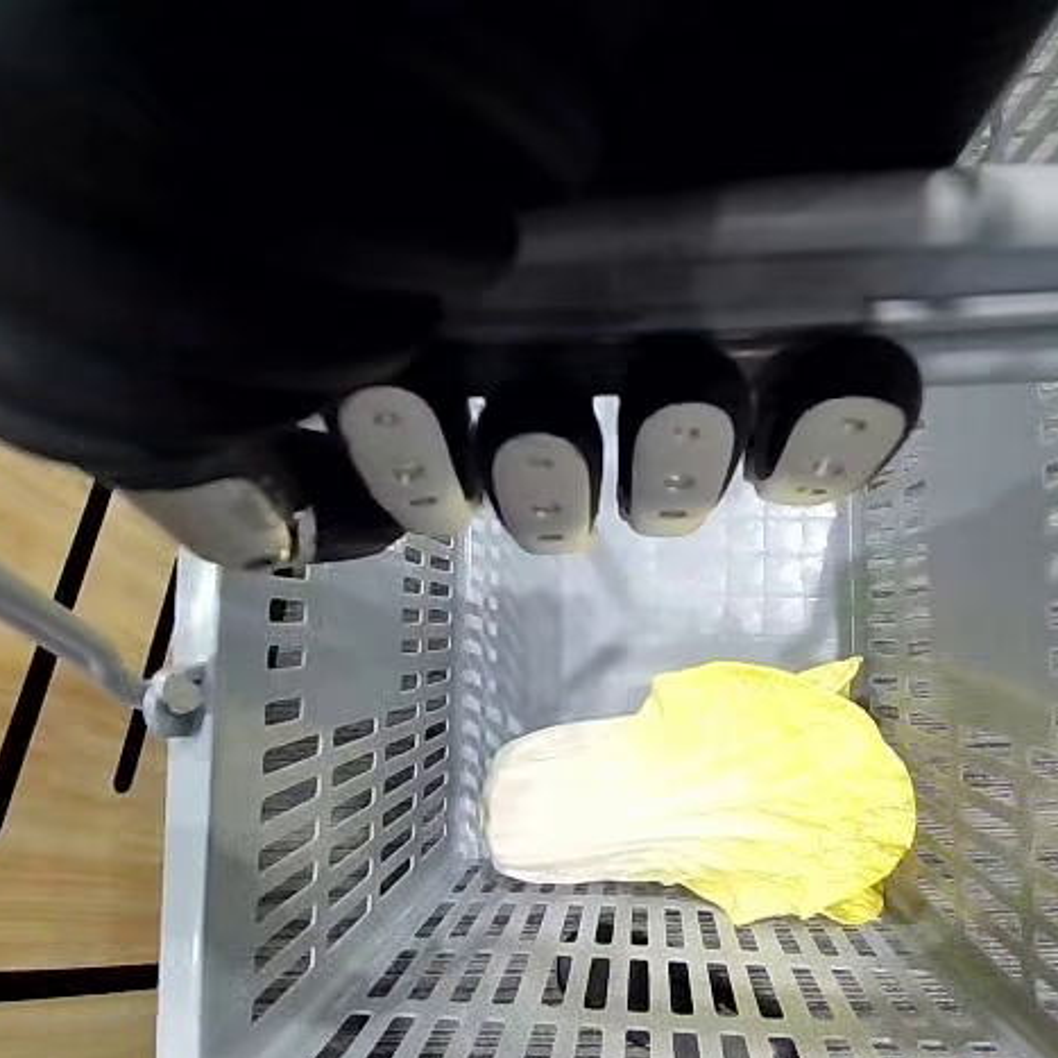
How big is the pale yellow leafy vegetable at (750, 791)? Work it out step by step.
Actual size ≈ 19.3 cm
Edges: (488, 791), (911, 791)
Size in the image = 911 - 488 = 423 px
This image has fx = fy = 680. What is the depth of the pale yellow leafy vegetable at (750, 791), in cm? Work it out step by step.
Distance from the camera = focal length × actual size / size in the image = 680 × 19.3 / 423 = 31.0 cm
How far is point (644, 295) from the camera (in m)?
0.073
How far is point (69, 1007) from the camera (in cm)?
38.2
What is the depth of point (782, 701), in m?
0.320
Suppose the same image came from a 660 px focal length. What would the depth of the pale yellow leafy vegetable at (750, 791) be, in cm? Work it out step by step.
Distance from the camera = focal length × actual size / size in the image = 660 × 19.3 / 423 = 30.1 cm
